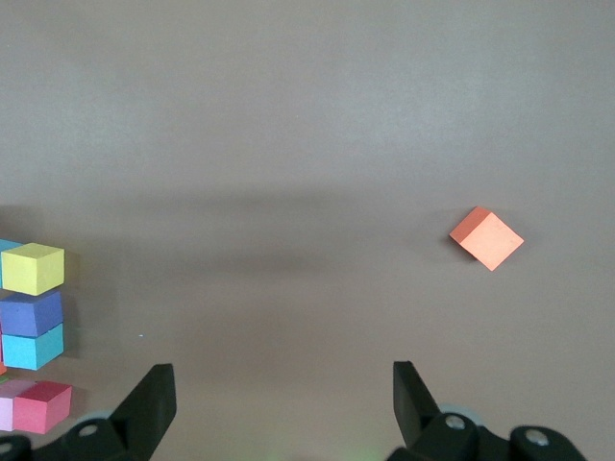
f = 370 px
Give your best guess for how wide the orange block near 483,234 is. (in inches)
3.1 inches, roughly.
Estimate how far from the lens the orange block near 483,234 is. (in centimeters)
Around 50.9 centimeters.
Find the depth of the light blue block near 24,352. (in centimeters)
It's 61.1 centimeters away.
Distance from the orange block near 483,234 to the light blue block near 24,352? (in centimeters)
It's about 74.6 centimeters.
